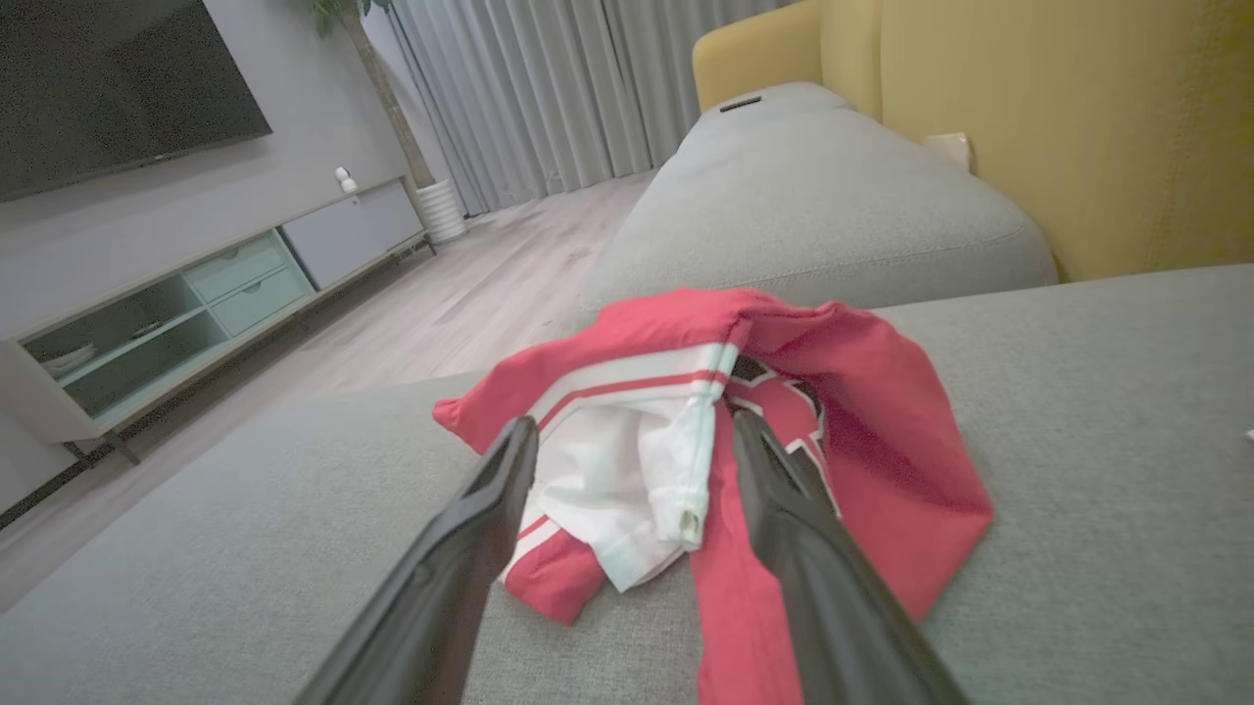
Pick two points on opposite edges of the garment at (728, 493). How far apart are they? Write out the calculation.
Physical size ≈ 19.0 cm
Endpoints: (505, 586), (948, 402)
Size in the image = √((948 - 505)² + (586 - 402)²) = 480 px
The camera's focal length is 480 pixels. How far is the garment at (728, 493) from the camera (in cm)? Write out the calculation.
Depth = focal length · physical size / size in the image = 480 · 19.0 / 480 = 19.0 cm
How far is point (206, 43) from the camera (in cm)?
205.7
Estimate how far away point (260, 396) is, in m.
1.747
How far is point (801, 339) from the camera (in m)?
0.184
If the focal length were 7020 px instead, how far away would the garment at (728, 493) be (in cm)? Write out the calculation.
Depth = focal length · physical size / size in the image = 7020 · 19.0 / 480 = 277.9 cm
